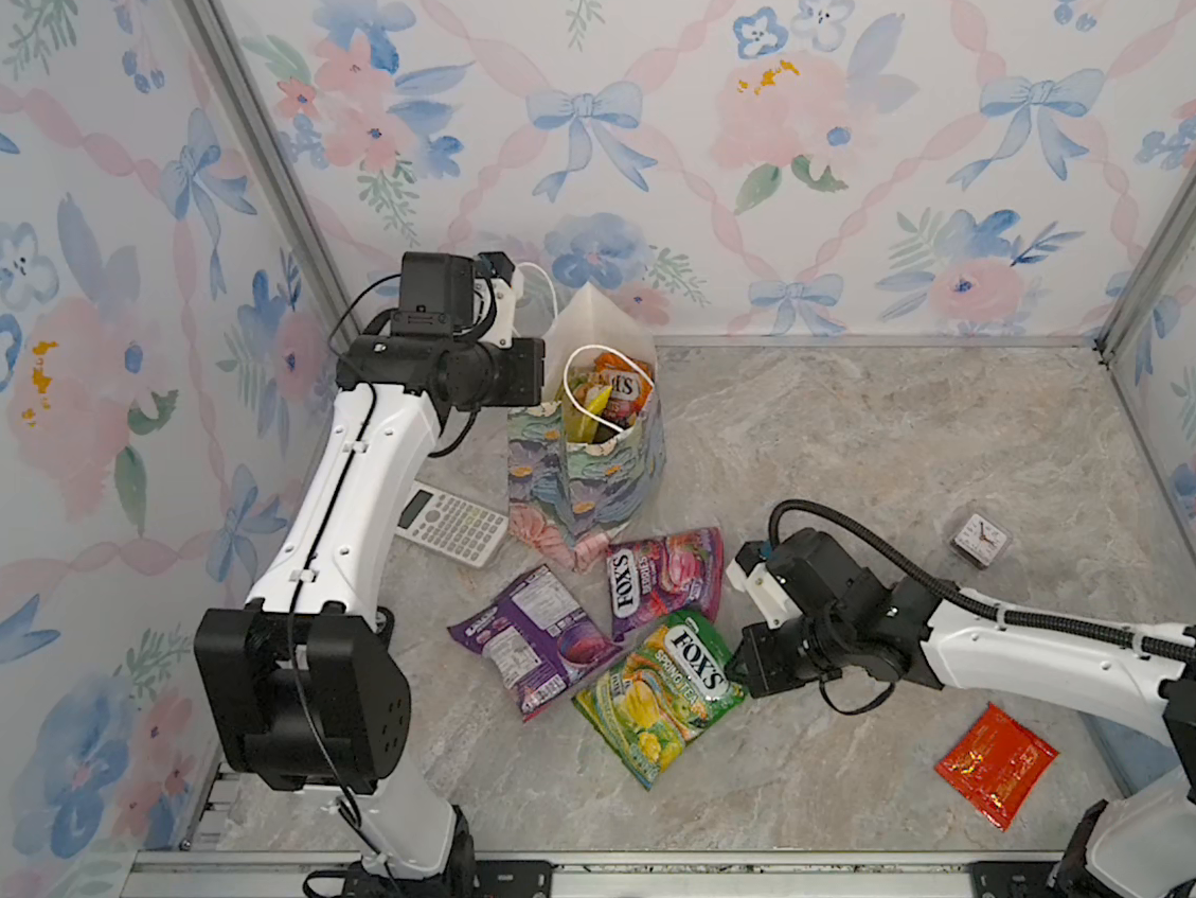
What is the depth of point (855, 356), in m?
1.22
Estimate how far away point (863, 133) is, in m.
1.01
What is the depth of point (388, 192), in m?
1.07
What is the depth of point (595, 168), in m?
1.04
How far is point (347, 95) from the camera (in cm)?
95.7
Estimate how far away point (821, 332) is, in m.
1.27
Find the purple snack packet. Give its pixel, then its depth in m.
(537, 636), 0.891 m
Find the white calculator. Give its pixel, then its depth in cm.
(467, 531), 100.1 cm
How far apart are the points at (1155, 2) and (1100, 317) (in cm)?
48.6
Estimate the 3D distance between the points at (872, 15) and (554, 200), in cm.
46.2
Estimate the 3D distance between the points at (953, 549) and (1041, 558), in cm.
11.3
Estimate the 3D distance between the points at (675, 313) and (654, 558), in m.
0.44
